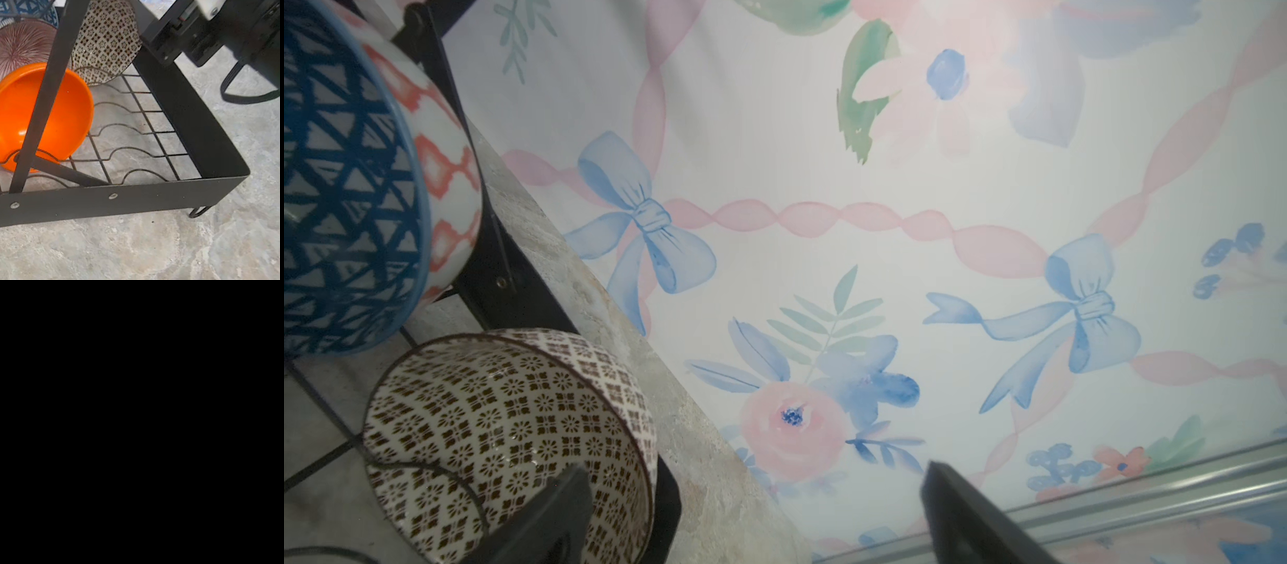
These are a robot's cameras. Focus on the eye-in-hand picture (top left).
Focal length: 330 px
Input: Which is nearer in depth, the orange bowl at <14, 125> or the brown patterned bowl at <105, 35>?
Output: The orange bowl.
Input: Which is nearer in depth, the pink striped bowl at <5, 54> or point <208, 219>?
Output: The pink striped bowl at <5, 54>.
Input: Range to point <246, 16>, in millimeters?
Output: 328mm.
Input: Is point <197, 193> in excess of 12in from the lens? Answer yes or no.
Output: Yes.
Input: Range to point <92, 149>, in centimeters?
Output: 43.0cm.
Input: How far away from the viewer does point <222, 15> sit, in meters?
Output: 0.341m.
